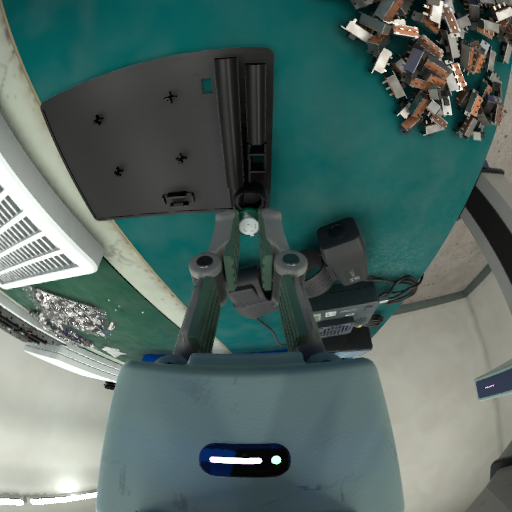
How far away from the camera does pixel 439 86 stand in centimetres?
7.9

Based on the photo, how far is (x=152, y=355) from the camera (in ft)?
1.805

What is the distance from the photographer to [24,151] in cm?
10.7

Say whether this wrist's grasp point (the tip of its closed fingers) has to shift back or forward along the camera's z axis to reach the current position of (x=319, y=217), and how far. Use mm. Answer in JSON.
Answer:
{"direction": "forward", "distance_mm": 49}

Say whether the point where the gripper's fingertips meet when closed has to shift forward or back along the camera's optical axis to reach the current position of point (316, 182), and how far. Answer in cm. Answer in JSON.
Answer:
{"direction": "forward", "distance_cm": 2.2}

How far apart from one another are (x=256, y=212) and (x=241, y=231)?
0.015 metres

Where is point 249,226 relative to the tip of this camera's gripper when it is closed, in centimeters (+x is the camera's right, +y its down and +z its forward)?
(0.0, -0.9, 0.9)

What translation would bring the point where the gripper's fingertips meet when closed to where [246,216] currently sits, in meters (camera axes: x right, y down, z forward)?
(-0.002, -0.014, 0.006)

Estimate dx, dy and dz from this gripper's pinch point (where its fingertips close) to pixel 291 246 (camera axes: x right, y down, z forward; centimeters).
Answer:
(3.6, 0.1, 7.8)

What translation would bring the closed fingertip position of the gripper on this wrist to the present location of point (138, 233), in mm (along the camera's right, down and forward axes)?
(-101, -11, 57)

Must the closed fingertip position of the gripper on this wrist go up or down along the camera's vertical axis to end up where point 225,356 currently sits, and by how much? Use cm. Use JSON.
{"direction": "down", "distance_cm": 3.7}

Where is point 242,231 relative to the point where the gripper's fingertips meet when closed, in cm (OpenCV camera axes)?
(-0.4, -0.6, 1.1)

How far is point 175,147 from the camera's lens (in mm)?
131

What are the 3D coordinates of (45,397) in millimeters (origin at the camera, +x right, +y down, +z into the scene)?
(-1050, 706, 690)

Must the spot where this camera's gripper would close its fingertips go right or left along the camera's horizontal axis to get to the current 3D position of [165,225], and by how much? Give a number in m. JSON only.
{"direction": "left", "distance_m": 0.072}

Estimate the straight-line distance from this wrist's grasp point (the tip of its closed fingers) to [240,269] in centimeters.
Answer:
8.9

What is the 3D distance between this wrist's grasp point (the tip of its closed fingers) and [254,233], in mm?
14

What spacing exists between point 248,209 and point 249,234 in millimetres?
16

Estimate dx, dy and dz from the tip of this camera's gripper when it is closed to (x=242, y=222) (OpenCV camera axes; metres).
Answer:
(-0.004, -0.011, 0.007)
